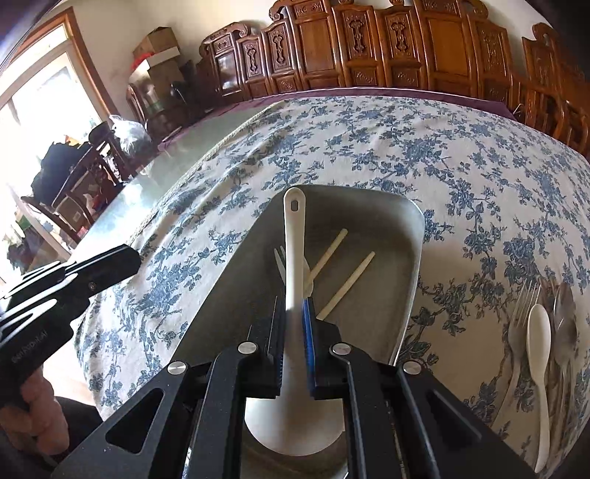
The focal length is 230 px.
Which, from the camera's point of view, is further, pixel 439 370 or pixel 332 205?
pixel 332 205

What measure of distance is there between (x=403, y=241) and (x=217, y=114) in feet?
5.007

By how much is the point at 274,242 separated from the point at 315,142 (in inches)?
9.29

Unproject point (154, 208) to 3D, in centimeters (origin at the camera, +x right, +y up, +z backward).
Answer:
(-27.0, 7.8, -37.8)

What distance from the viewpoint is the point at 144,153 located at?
4.327 feet

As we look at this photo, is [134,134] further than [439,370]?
Yes

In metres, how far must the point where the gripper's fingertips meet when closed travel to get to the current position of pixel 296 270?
0.026

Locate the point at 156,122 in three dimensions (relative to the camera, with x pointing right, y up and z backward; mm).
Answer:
(-1002, 926, -1247)

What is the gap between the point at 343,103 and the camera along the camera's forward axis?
459mm

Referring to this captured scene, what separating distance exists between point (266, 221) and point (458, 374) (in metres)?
0.190

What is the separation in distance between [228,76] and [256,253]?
5.604 feet

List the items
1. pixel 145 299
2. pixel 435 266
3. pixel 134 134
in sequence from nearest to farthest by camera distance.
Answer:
pixel 435 266
pixel 145 299
pixel 134 134

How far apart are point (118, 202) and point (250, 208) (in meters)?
0.541

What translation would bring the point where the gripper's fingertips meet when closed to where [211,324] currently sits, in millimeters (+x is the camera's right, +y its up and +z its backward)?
(-58, -16, -16)

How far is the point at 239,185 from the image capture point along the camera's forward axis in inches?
12.89

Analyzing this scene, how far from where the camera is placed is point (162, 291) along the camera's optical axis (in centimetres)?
23.5

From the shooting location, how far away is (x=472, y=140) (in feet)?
0.850

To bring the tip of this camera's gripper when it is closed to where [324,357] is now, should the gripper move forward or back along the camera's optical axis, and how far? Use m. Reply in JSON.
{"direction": "back", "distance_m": 0.052}

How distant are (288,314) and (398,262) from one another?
0.366 ft

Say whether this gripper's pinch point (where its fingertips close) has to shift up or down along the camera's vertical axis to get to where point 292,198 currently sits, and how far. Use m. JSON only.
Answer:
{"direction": "up", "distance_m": 0.068}

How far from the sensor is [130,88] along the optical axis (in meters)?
1.097

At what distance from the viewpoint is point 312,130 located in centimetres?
38.3

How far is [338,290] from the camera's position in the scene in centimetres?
17.8

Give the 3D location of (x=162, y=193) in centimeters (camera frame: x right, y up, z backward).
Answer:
(-27.5, 11.5, -41.2)

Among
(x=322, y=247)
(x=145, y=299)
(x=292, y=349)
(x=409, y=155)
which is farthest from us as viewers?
(x=409, y=155)

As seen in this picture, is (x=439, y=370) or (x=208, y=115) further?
(x=208, y=115)

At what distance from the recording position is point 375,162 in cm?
27.1
